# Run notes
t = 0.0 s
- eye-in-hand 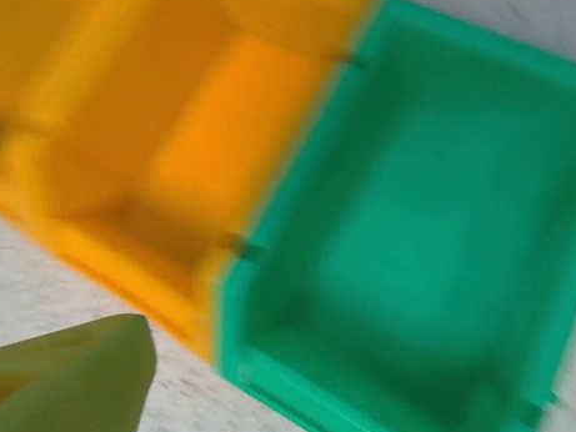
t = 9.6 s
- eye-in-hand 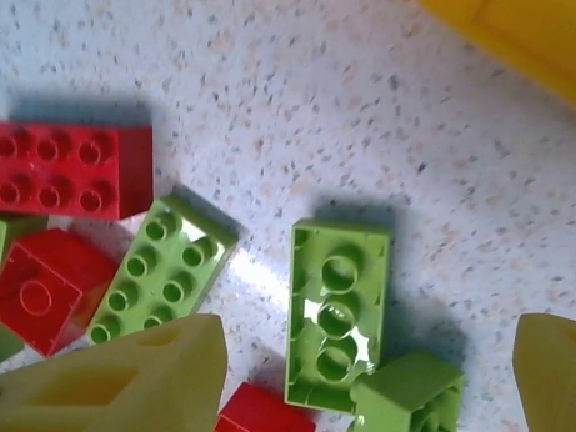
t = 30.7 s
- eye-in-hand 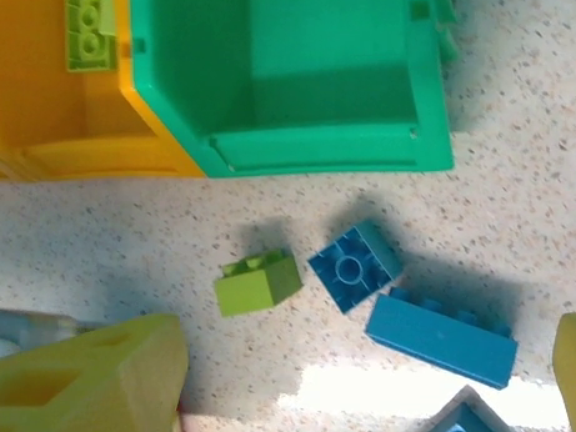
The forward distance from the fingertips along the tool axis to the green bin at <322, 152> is 5 inches.
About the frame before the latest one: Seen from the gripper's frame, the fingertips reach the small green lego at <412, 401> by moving 1 inch to the right, 2 inches down and 1 inch forward.
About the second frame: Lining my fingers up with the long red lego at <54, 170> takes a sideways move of 4 inches to the left.
